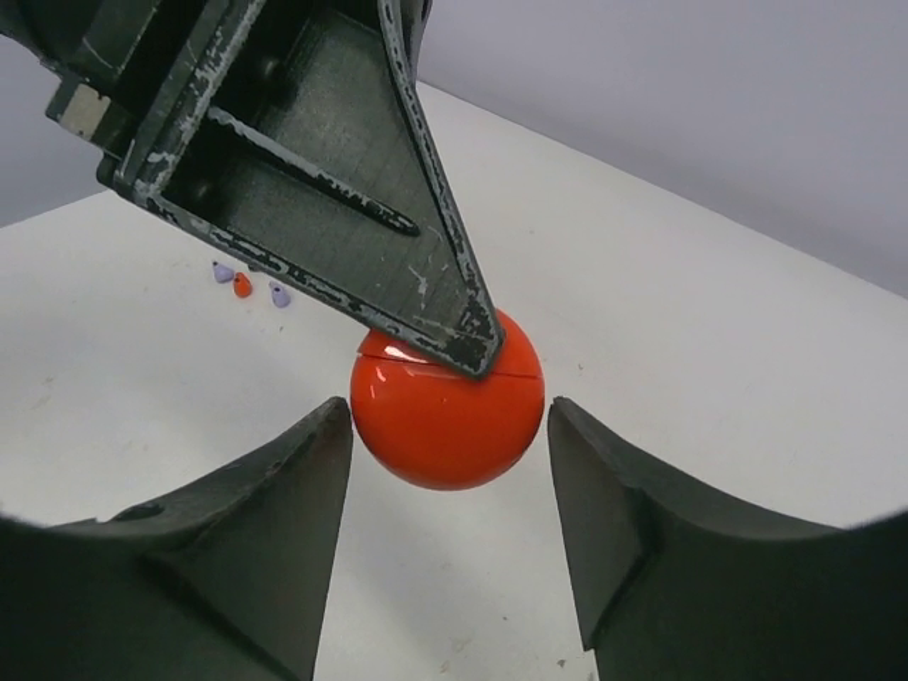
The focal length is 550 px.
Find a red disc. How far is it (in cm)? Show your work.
Location: (443, 429)
Endpoints: (353, 419), (544, 391)
Apparent size = √((544 − 353)² + (419 − 391)²) = 193 px
Actual size ≈ 4.8 cm
Depth = focal length × actual size ÷ apparent size = 550 × 4.8 ÷ 193 = 13.7 cm
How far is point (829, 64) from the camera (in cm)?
47.9
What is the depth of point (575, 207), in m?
0.581
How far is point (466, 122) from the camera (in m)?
0.709
